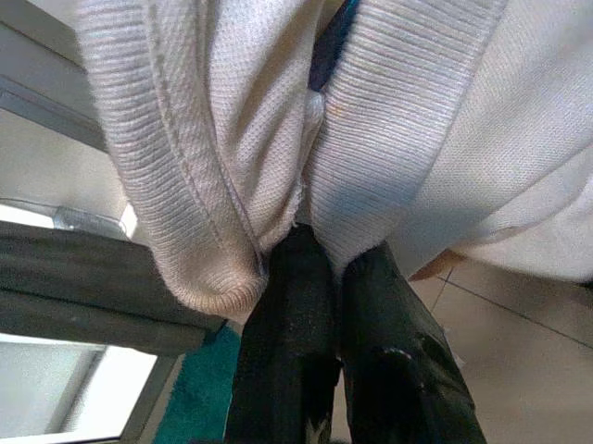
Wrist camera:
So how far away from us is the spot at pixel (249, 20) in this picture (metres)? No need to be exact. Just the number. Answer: 0.06
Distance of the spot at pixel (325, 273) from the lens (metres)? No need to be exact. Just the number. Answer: 0.07
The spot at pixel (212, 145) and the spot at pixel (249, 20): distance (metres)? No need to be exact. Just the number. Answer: 0.02
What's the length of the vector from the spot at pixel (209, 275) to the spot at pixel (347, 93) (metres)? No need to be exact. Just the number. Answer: 0.05
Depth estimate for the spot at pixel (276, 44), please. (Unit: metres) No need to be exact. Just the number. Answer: 0.06
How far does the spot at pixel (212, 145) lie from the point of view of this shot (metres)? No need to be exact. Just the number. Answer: 0.06
